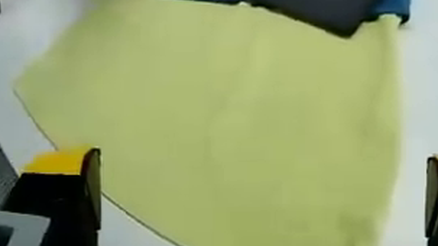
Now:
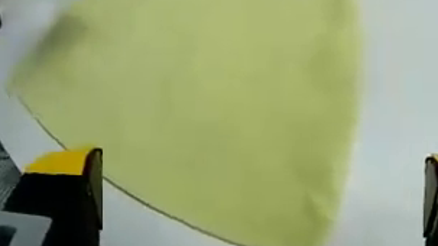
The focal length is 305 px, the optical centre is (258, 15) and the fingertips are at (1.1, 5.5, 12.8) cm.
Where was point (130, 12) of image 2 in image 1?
[154, 29]
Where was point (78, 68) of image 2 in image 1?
[88, 74]
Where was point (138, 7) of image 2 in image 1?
[162, 26]
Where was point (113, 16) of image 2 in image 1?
[134, 30]
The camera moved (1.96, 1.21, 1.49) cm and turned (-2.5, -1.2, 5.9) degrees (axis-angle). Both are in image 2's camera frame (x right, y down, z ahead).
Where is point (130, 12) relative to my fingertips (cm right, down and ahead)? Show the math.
In image 1: (154, 29)
Lens distortion: too large to triangulate
Depth ~ 30.9 cm
Right of the camera ~ -13.8 cm
Down from the camera ~ -0.4 cm
Offset = (right, down, depth) - fingertips = (-13.8, -0.4, 30.9) - (1.1, 5.5, 12.8) = (-14.9, -5.9, 18.1) cm
If I closed now, would that point be between the fingertips? no
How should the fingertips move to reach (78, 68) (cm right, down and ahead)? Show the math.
In image 1: (88, 74)
Lens distortion: too large to triangulate
Depth ~ 26.5 cm
Right of the camera ~ -18.0 cm
Down from the camera ~ 5.3 cm
Offset = (right, down, depth) - fingertips = (-18.0, 5.3, 26.5) - (1.1, 5.5, 12.8) = (-19.1, -0.2, 13.7) cm
If I closed now, would that point be between the fingertips? no
